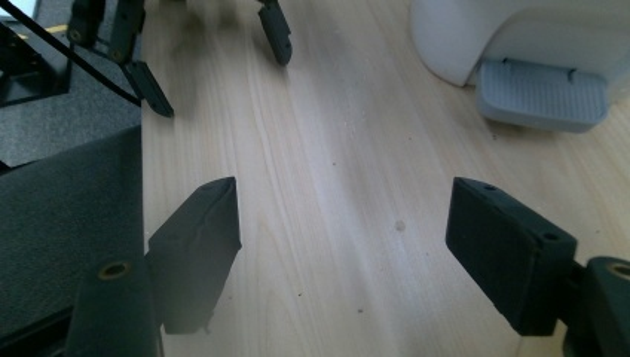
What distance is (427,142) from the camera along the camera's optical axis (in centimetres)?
21.1

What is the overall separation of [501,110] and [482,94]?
0.048ft

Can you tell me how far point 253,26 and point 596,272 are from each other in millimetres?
269

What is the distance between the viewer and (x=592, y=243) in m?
0.179

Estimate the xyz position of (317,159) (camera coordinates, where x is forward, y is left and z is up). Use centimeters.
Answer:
(21.0, -0.2, 1.3)

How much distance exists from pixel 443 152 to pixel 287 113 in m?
0.108

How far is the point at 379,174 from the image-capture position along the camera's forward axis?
0.203 m

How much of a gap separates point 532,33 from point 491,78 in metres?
0.029

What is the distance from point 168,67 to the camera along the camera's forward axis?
250 millimetres

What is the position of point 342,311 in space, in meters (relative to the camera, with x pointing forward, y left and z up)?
(0.171, -0.015, -0.071)

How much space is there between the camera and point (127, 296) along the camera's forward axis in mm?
57

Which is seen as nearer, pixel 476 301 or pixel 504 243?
pixel 504 243

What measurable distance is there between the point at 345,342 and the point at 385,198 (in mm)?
83

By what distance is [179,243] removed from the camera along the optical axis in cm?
6.7

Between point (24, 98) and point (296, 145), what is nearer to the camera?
point (296, 145)

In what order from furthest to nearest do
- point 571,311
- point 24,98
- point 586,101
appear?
point 24,98 > point 586,101 > point 571,311

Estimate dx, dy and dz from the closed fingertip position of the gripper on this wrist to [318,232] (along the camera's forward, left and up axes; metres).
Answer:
(0.078, 0.006, -0.023)

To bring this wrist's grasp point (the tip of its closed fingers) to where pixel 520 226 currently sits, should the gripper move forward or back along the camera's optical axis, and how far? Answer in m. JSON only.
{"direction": "back", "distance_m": 0.040}

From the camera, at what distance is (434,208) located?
192mm

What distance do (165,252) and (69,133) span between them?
4.036ft

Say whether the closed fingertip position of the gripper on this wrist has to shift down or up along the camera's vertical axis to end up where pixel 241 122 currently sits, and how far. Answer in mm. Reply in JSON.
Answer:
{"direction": "up", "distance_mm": 48}

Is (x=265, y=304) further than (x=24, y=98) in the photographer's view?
No

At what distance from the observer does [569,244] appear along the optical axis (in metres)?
0.065

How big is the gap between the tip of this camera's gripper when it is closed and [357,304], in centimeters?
8.6

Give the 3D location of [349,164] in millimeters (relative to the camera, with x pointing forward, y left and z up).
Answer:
(208, -23, 10)

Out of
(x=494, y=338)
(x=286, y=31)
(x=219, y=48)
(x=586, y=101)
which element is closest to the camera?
(x=494, y=338)

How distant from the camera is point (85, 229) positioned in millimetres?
271
